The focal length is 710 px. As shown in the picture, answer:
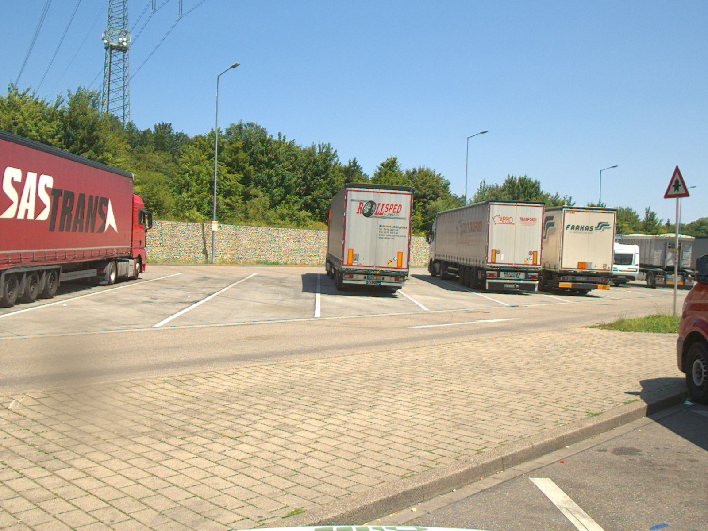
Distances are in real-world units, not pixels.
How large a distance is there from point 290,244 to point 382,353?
144 ft

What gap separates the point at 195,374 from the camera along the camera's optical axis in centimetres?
814

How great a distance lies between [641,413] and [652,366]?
10.2 ft

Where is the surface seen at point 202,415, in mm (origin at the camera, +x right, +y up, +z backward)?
(-1334, -1254, -6257)

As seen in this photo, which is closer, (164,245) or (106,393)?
(106,393)

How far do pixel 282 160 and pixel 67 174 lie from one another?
37818 mm

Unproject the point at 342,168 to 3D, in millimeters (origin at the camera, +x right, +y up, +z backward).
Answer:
(-1029, 8207, -63712)

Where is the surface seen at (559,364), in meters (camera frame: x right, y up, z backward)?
(2.84, -1.31, -9.98)

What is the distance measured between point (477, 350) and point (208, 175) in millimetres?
42813

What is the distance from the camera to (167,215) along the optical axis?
157 feet

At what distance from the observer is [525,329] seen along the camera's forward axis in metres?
15.9

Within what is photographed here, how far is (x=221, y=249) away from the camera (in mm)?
48956

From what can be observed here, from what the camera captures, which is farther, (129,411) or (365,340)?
(365,340)

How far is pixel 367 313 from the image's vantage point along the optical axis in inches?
806

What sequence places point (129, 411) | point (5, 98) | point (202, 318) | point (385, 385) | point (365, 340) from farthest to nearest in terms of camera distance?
point (5, 98)
point (202, 318)
point (365, 340)
point (385, 385)
point (129, 411)

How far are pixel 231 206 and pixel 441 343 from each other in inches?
1663

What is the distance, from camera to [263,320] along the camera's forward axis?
1748 centimetres

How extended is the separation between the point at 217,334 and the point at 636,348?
764 cm

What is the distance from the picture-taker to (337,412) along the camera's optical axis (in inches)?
264

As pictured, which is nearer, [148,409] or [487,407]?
[148,409]

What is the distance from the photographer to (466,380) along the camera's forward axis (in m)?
8.55

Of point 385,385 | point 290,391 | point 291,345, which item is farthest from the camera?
point 291,345

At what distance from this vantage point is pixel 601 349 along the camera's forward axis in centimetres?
1172
